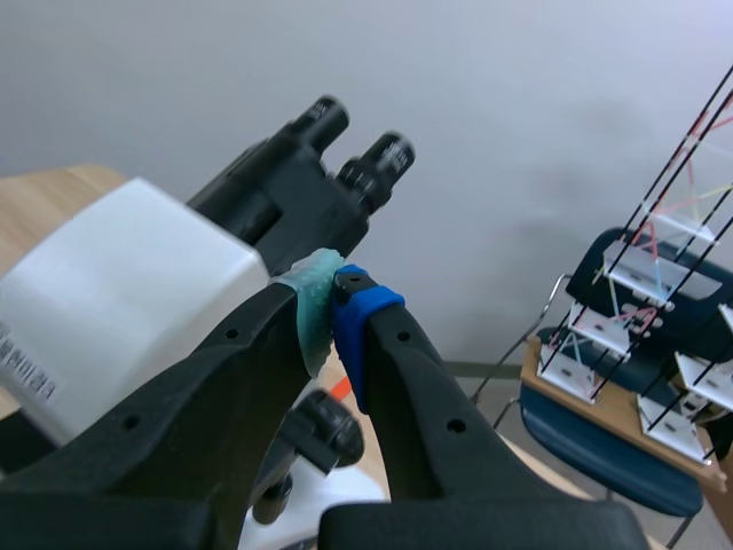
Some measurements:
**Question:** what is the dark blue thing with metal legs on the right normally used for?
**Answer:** sitting on

**Question:** At what distance from the camera does the spot at (543, 52) appear?
**Answer:** Roughly 102.7 cm.

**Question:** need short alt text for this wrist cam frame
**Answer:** A gripper with teal and blue wrapped fingertips in front of a microscope, with a chair and a rod-and-plate model to the right.

**Question:** How far off is the black twin-tube eyepiece at (380, 155) from whoever took this picture?
**Answer:** I'd say 28.4 cm.

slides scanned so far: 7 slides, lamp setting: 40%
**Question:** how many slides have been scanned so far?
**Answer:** 7 slides

**Question:** Now find how far the spot at (128, 21) is from the black twin-tube eyepiece at (380, 155).
**Answer:** Around 87.5 cm, point to point.

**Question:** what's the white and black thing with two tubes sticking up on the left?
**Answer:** It's a binocular microscope.

**Question:** camera to the spot at (601, 305) distance pls
**Answer:** The camera is 121.2 cm from the spot at (601, 305).

